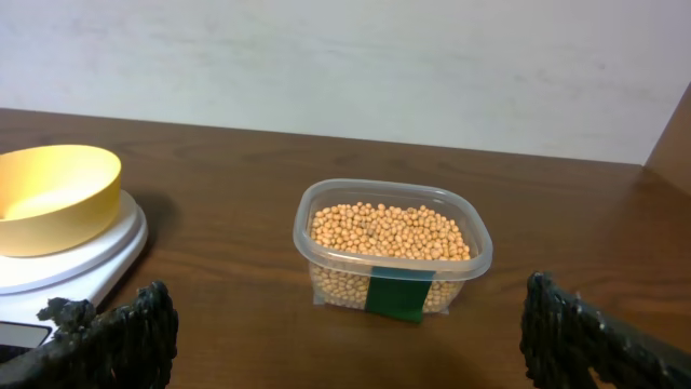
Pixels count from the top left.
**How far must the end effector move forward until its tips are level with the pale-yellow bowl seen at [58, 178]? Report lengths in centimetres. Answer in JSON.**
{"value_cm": 22.6}

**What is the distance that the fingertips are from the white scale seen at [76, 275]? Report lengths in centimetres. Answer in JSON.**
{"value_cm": 27.6}

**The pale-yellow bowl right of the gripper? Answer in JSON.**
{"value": false}

